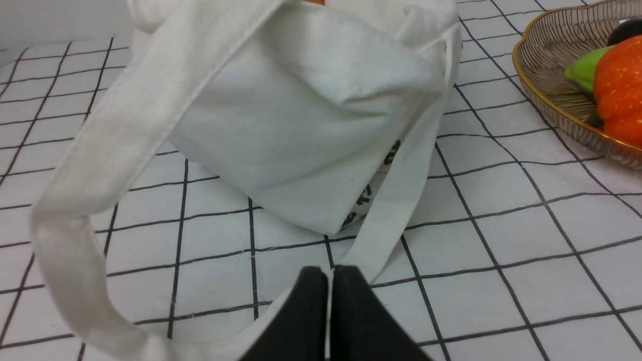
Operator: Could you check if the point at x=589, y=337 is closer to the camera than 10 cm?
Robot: No
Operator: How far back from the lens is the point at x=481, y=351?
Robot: 24.0 cm
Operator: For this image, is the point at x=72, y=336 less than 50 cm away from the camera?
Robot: Yes
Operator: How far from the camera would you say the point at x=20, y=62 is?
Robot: 49.7 cm
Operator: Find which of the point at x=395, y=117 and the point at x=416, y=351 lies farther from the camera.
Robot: The point at x=395, y=117
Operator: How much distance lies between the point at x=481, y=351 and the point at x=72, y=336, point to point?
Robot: 21.5 cm
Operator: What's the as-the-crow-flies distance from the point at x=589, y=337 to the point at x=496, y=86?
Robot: 24.2 cm
